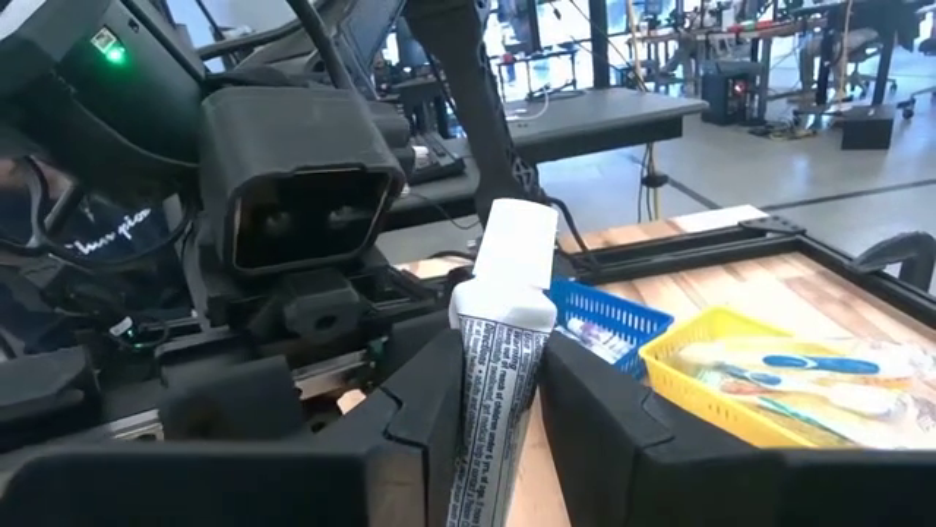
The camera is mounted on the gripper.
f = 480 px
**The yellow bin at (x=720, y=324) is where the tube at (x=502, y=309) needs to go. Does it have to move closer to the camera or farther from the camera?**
farther

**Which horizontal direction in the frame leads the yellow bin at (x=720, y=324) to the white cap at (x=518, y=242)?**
left

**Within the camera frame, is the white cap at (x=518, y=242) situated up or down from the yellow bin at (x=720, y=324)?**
up

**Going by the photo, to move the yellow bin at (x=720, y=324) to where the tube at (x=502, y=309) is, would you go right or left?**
left

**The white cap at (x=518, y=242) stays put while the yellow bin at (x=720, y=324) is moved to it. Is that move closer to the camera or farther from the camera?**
closer

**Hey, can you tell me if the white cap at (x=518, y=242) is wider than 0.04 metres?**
nope

